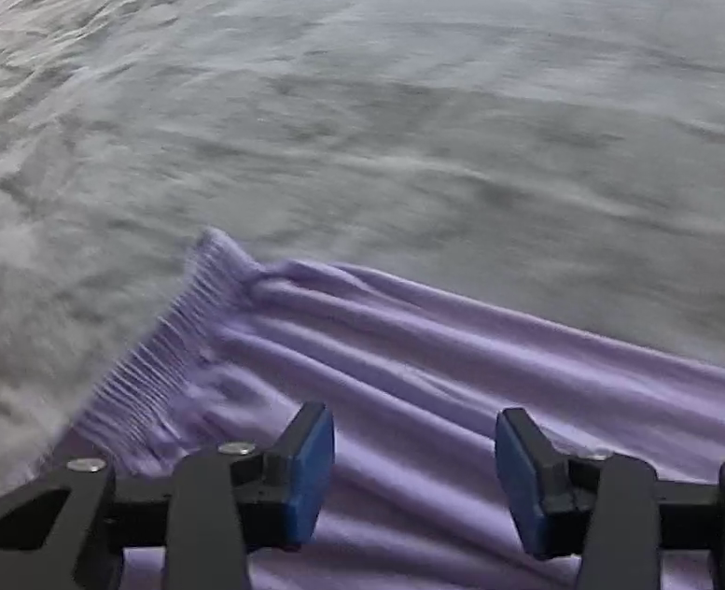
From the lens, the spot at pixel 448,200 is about 0.296m away.
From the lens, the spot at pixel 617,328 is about 0.234m away.
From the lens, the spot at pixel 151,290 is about 0.315m away.
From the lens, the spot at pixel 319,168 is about 0.335m away.
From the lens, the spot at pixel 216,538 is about 0.081m away.
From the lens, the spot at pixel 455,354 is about 0.245m away.
